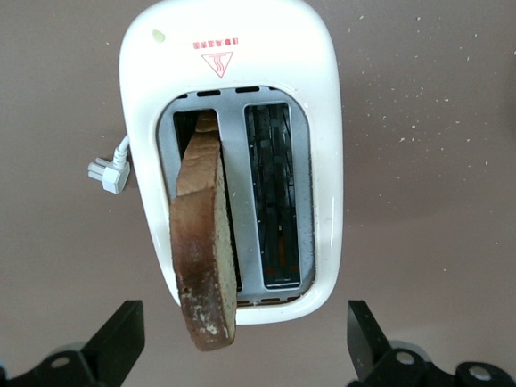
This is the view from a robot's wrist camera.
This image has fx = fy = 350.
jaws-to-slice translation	Left 0.7 in, up 1.4 in, back 0.4 in.
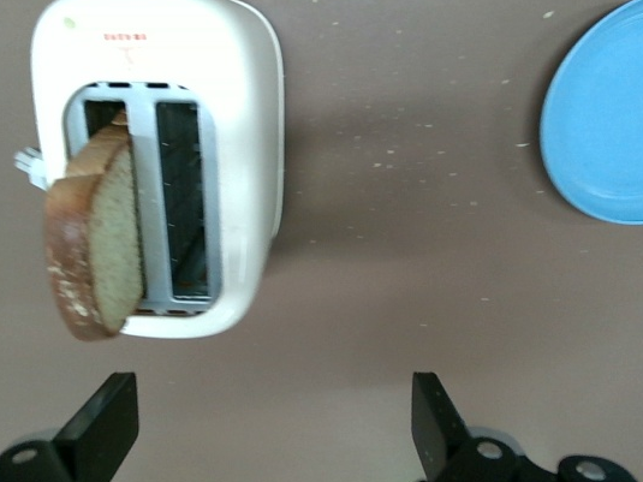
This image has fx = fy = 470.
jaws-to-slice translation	Left 3.6 in, up 1.8 in, forward 2.5 in.
